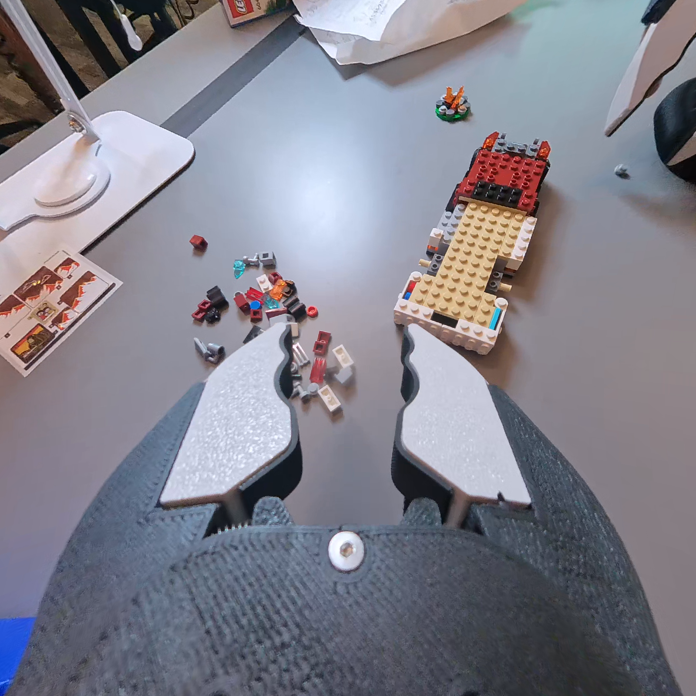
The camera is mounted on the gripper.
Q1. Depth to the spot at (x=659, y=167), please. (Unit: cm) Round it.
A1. 24 cm

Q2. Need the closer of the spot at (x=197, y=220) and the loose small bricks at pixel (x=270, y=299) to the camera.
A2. the loose small bricks at pixel (x=270, y=299)

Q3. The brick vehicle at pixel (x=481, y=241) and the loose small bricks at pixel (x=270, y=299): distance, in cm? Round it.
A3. 16 cm

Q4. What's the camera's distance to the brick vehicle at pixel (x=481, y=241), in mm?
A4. 205 mm

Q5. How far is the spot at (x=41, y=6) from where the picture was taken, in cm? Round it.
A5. 222 cm

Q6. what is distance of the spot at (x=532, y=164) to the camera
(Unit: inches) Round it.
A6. 9 in

